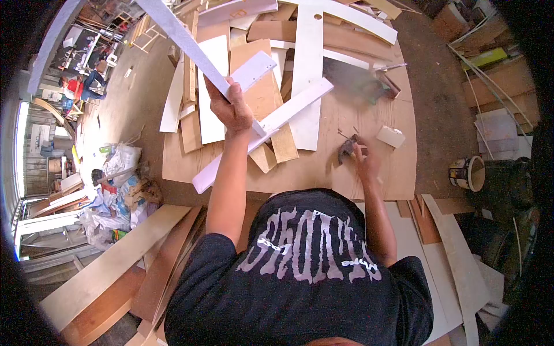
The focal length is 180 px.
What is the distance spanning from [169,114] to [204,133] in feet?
0.90

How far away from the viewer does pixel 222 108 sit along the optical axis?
0.31 m

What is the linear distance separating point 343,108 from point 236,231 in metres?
0.59

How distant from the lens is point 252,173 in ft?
2.27

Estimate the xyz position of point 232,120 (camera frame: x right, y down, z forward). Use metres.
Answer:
(-0.082, -0.089, 0.329)

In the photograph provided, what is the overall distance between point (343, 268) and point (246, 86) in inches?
25.59

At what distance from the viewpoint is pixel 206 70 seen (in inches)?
8.15

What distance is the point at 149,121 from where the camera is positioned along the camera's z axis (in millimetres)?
1791

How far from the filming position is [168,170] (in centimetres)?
79.1

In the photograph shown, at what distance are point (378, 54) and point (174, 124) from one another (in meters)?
1.00

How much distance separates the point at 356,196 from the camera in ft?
2.09

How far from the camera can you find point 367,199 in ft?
1.52

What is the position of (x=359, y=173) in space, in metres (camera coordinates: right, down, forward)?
(0.257, 0.022, 0.495)

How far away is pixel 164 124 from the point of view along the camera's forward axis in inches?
30.33

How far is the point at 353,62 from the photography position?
59.0cm

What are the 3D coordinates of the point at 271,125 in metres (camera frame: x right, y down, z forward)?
(-0.011, -0.135, 0.567)

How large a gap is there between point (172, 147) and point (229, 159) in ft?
2.02

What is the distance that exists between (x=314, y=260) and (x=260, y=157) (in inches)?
17.59
